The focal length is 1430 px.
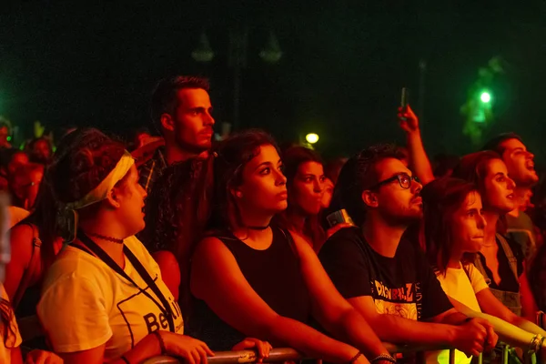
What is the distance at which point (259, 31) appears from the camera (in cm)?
3697

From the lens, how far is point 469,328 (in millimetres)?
7226

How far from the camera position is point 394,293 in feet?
24.4

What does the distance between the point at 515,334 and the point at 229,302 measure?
6.52 feet

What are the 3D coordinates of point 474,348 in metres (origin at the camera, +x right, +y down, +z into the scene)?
(1.01, 0.83, 7.15)

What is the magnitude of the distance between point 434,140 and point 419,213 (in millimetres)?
29837

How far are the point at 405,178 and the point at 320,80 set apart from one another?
108 feet

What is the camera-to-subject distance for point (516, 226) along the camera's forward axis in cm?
1146

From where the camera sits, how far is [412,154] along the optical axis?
455 inches

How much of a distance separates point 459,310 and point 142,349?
3.03m

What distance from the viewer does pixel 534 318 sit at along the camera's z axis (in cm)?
957

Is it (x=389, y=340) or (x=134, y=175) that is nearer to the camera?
(x=134, y=175)

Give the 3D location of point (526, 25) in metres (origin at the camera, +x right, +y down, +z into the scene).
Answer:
(5.47, -3.37, 30.90)

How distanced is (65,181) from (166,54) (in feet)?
95.2

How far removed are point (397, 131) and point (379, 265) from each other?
35490 mm

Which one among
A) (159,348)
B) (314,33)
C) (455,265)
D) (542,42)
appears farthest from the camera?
(314,33)

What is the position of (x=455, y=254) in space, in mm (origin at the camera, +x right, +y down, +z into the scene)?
(1077, 427, 8452)

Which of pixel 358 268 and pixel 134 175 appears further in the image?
pixel 358 268

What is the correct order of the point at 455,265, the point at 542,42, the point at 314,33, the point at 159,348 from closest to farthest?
the point at 159,348 → the point at 455,265 → the point at 542,42 → the point at 314,33

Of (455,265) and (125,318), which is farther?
(455,265)

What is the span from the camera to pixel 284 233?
23.3ft

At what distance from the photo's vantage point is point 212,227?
22.8ft

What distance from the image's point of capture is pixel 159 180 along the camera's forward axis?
24.4 feet
